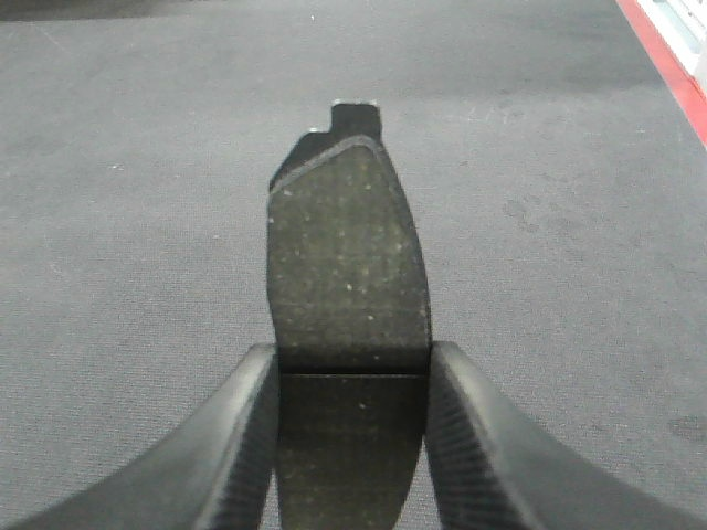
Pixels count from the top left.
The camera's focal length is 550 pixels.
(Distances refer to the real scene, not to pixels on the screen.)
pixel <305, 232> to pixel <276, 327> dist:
2 cm.
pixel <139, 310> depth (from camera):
44 cm.
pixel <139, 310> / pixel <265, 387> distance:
37 cm.
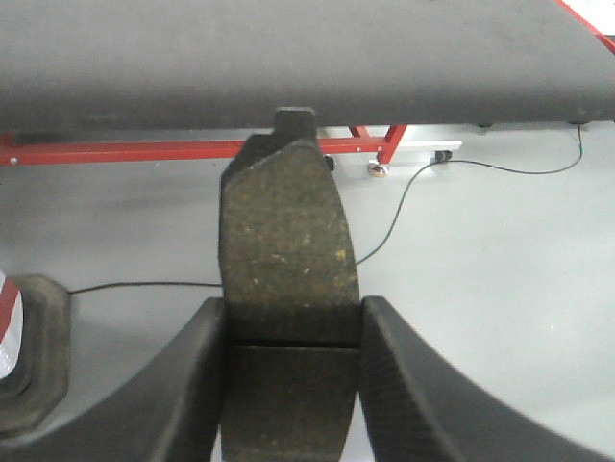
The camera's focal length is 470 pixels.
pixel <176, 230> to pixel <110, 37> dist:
85 cm.
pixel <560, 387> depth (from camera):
131 cm.
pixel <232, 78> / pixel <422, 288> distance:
105 cm.
